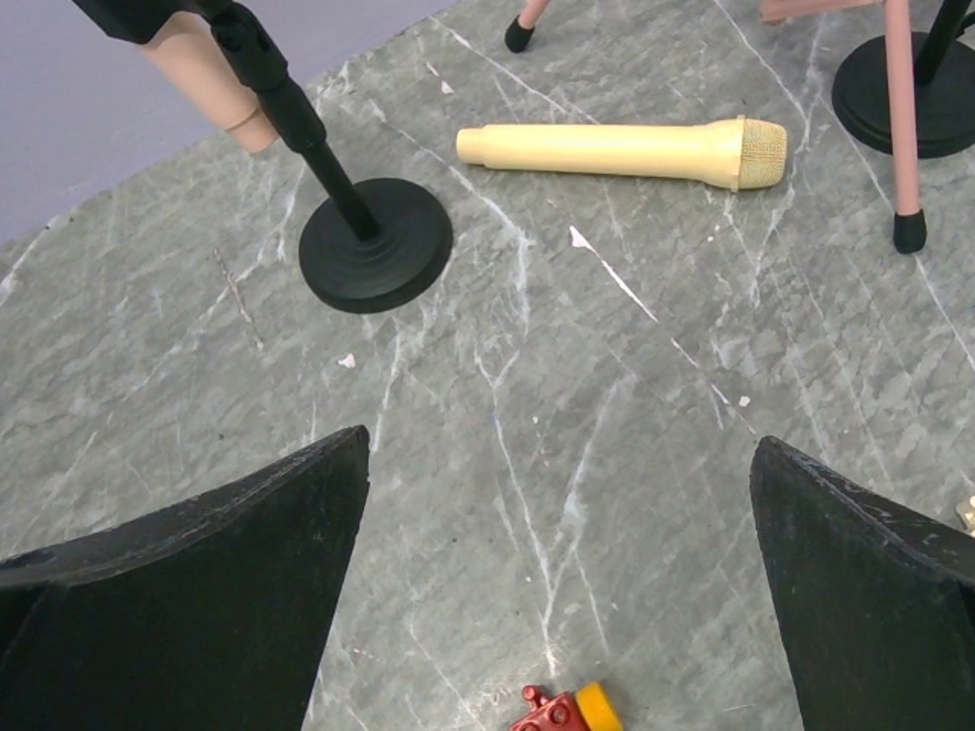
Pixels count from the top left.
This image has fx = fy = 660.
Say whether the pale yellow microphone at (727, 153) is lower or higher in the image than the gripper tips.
higher

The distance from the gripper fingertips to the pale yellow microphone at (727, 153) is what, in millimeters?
339

